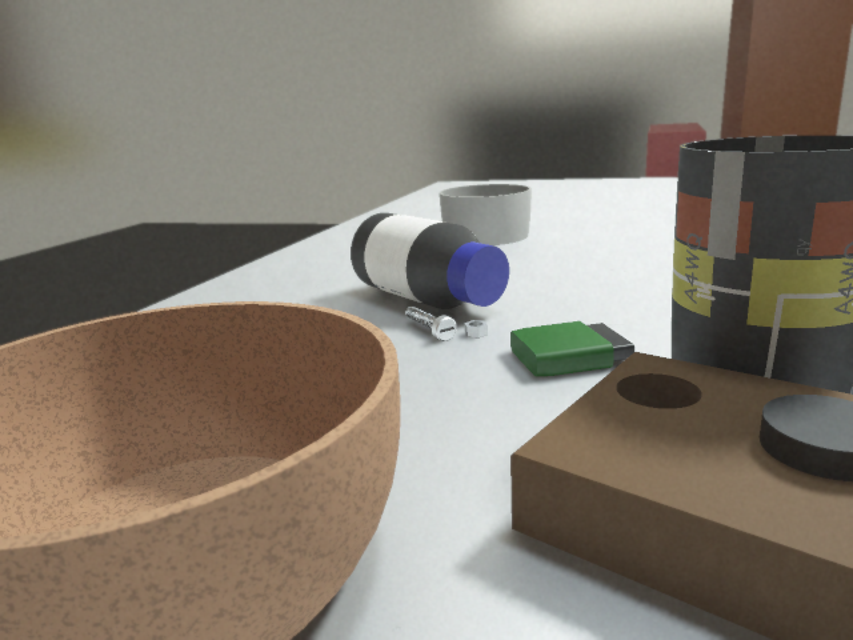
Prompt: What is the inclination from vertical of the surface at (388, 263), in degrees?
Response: 7

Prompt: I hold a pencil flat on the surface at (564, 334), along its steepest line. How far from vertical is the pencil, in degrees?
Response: 90

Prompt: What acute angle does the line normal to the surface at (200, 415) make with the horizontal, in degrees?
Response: 25

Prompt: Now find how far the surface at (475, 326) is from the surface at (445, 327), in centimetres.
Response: 1.8

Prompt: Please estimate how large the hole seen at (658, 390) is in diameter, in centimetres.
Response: 2.3

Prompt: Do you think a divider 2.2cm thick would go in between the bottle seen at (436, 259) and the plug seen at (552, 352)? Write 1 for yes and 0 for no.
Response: 1

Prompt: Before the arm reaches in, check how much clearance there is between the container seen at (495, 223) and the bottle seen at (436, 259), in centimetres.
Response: 9.1

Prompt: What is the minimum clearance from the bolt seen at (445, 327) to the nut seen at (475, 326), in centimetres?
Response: 0.5

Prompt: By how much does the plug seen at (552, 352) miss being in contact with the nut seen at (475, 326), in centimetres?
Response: 2.1

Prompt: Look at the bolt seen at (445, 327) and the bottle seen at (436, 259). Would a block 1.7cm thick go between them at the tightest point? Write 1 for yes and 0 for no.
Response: 0

